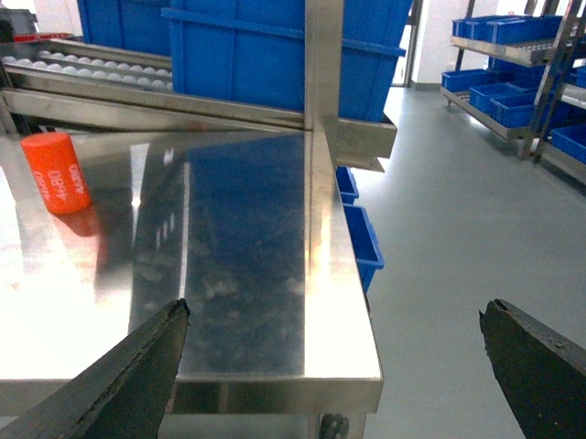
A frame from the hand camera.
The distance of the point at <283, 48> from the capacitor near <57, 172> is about 49 centimetres.
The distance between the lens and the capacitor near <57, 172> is 40 centimetres.
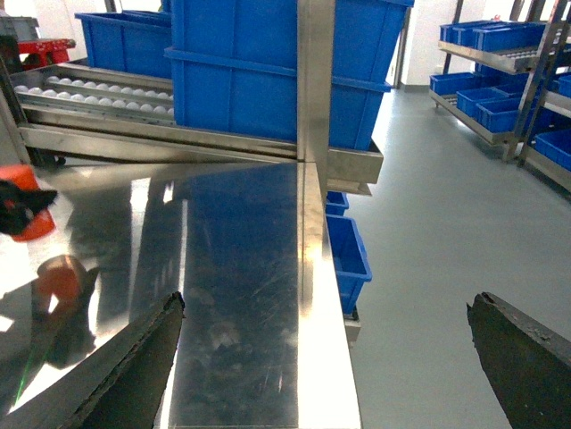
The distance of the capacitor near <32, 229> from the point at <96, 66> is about 98 centimetres.
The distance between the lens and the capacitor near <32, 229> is 42 centimetres.
